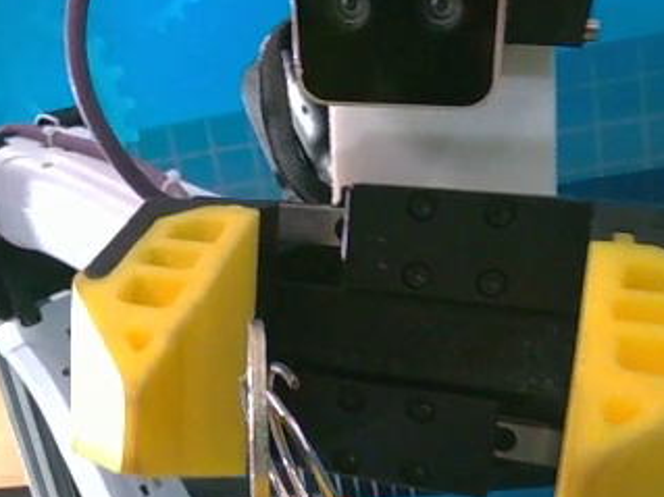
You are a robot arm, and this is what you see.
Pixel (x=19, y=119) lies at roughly 76.1 cm from the camera.
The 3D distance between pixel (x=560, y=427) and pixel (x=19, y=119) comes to 69.5 cm.
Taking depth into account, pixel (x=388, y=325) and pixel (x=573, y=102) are 57.8 cm apart.
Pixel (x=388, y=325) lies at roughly 18.6 cm from the camera.
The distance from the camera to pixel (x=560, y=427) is 18.2 cm.
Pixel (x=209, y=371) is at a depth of 14.2 cm.
